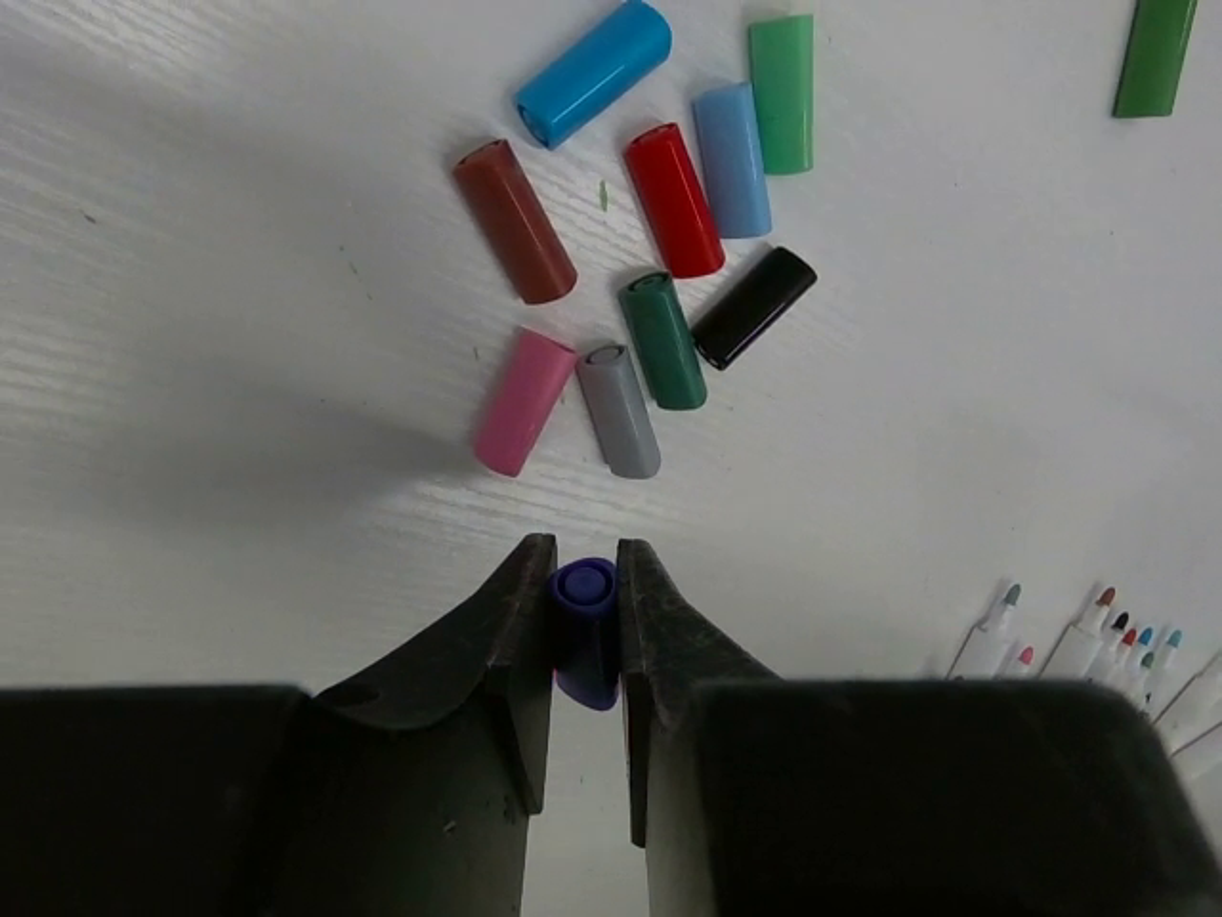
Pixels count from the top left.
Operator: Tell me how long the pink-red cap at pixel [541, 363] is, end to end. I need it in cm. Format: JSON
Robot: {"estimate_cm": 3}
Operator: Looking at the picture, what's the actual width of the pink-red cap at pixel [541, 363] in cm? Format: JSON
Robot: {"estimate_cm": 1}
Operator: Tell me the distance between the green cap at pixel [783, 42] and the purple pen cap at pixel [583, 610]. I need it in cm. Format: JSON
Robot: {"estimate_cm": 12}
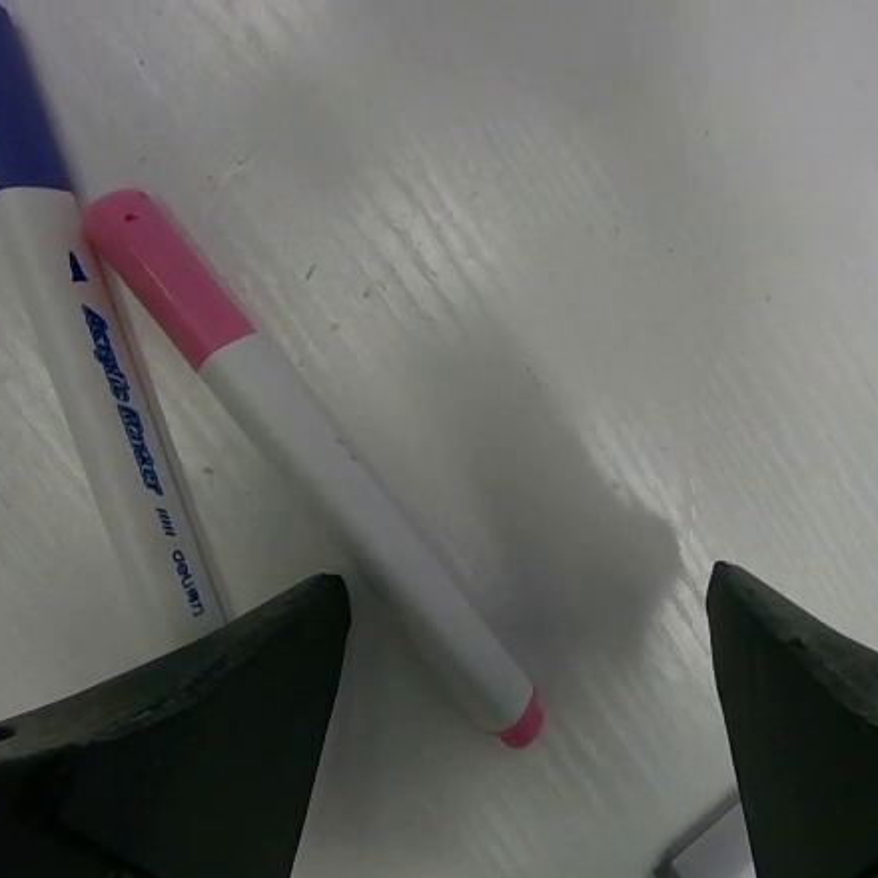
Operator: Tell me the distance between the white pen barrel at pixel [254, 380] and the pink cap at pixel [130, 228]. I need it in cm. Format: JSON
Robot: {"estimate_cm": 3}
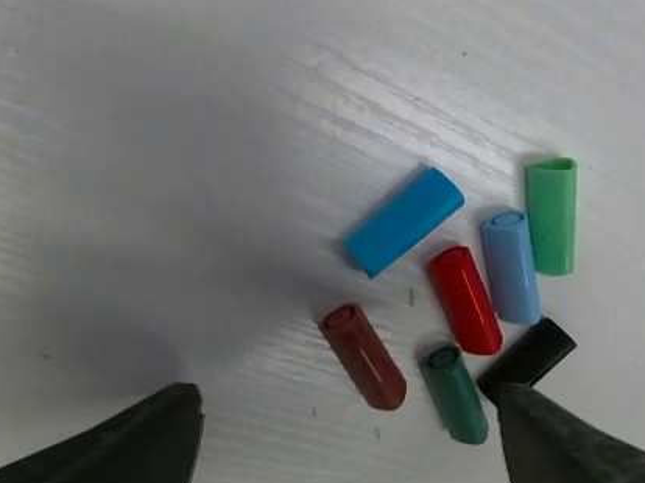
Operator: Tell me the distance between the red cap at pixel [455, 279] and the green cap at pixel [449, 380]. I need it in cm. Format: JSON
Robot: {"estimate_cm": 3}
